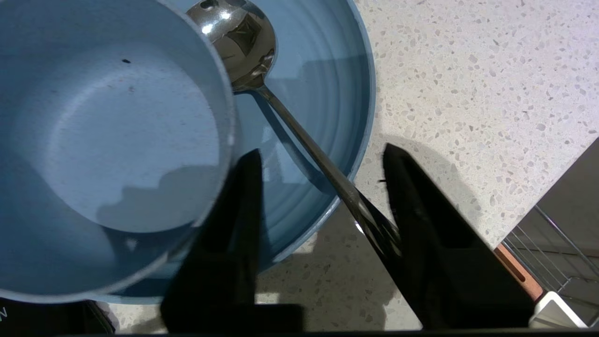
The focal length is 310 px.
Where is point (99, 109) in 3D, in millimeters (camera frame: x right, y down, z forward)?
(-103, -32, 155)

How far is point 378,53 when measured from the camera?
0.179 metres

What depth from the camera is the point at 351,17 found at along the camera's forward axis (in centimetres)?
14.8

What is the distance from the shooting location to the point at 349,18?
0.149 meters

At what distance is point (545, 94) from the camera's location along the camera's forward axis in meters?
0.179

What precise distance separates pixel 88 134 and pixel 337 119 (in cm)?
12.8

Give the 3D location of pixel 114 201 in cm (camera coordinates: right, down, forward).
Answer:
(-9.4, 1.5, 15.3)

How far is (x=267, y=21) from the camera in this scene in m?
0.158

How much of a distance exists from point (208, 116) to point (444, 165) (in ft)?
0.430

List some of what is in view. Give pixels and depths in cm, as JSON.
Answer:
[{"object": "pale blue oval plate", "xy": [337, 94], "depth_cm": 16.0}, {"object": "silver metal spoon", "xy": [262, 84], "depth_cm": 15.9}]

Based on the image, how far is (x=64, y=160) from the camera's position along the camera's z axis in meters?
0.152

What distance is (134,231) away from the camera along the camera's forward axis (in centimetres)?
15.2

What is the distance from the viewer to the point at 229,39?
0.154 meters

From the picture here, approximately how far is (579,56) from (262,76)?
0.194 m

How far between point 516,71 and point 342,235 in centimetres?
14.4
